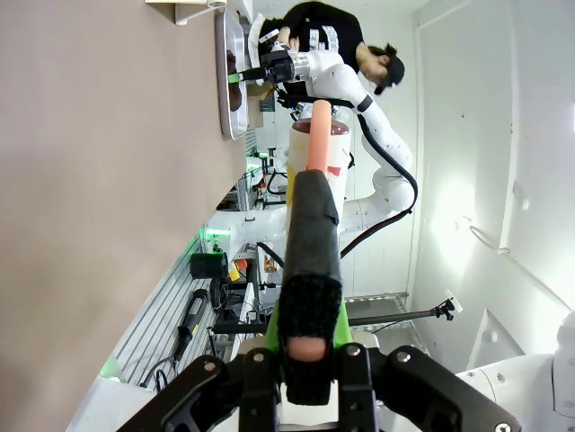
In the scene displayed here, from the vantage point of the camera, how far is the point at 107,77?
0.250 meters

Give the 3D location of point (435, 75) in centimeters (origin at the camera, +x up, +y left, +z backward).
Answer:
(199.6, -179.1, -351.4)

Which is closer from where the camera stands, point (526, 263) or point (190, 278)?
point (190, 278)

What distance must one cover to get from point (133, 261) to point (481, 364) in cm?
339.1

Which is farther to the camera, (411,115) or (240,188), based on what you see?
(411,115)

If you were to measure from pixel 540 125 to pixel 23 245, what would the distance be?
2737mm

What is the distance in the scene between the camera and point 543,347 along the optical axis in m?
1.810

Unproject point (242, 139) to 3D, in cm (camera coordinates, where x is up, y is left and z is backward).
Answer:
(33.5, 18.5, -111.7)

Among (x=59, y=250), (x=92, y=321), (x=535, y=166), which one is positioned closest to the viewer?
(x=59, y=250)

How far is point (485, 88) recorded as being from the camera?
2482mm

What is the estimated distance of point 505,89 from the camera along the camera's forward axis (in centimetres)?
218.6

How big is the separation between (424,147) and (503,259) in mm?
2200

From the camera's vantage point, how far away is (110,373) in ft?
1.401

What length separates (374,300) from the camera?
4933 millimetres

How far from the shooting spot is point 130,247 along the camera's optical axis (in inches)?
12.22

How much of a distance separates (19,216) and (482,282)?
3.345 m

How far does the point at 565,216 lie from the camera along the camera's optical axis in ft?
5.473
